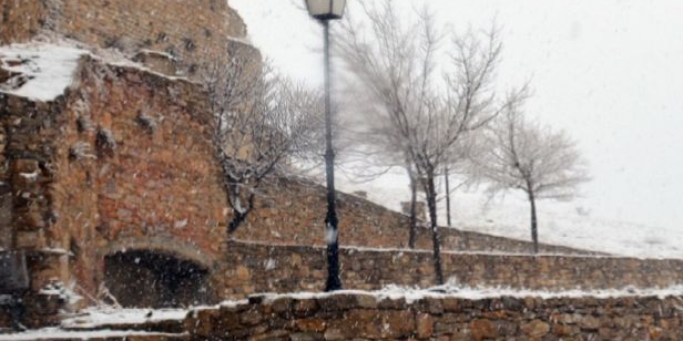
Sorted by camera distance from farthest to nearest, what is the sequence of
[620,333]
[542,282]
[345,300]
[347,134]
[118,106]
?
[347,134]
[542,282]
[118,106]
[620,333]
[345,300]

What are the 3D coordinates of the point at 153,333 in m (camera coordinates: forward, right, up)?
(7.92, -1.73, -1.49)

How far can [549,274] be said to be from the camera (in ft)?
59.0

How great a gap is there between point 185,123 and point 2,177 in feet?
15.1

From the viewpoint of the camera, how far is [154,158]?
1333cm

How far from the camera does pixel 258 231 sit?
67.0 feet

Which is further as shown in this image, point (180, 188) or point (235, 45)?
point (235, 45)

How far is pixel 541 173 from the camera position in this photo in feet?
98.2

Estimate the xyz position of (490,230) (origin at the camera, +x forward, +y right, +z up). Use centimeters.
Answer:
(3189, 544, -219)

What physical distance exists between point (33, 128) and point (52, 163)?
461 mm

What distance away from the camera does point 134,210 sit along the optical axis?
1274 cm

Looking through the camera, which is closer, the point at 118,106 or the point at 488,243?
the point at 118,106

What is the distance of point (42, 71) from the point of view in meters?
11.0

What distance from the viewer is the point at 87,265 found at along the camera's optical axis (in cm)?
1115

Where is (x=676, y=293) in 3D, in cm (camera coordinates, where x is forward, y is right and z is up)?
(1017, 386, -142)

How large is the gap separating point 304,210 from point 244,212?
341 cm

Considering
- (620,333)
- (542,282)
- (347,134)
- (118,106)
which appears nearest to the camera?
(620,333)

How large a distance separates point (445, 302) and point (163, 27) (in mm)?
17155

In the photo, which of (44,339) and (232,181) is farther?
(232,181)

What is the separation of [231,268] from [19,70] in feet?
16.4

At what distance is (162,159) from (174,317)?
531 centimetres

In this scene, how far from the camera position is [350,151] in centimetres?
2526

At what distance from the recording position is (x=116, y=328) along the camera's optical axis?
8673 mm
